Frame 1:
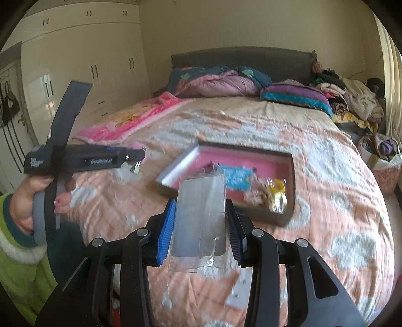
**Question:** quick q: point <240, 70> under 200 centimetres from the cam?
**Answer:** yep

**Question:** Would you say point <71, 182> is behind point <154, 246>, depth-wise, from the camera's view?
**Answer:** yep

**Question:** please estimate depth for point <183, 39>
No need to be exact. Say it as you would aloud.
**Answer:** one hundred ninety-three centimetres

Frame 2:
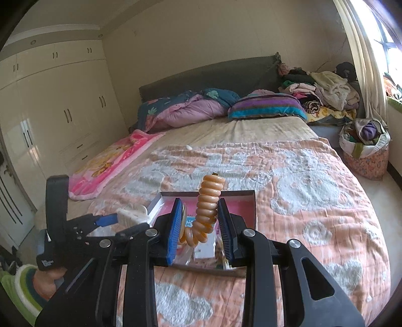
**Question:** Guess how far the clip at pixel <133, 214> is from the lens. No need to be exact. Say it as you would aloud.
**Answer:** twenty-two centimetres

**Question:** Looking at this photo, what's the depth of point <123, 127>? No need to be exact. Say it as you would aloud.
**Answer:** two hundred eighty-one centimetres

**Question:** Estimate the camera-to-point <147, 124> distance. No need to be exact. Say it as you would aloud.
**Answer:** one hundred forty-one centimetres

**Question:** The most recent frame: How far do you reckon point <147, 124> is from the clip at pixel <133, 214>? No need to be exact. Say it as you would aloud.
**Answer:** one hundred thirty-four centimetres

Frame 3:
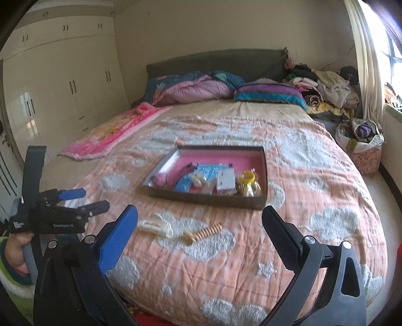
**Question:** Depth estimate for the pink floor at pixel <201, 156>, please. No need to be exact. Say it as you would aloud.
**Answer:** fifty-three centimetres

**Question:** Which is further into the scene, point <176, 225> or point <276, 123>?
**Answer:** point <276, 123>

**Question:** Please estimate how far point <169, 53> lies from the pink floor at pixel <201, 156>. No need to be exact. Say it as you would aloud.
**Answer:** two hundred thirty-nine centimetres

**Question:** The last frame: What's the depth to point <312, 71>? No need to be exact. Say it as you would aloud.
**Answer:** one hundred twenty-eight centimetres

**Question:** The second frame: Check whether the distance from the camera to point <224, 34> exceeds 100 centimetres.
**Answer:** yep

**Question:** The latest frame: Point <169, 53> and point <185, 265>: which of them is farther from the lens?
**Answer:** point <169, 53>

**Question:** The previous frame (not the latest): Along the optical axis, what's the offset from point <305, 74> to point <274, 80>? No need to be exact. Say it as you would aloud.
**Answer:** thirty centimetres

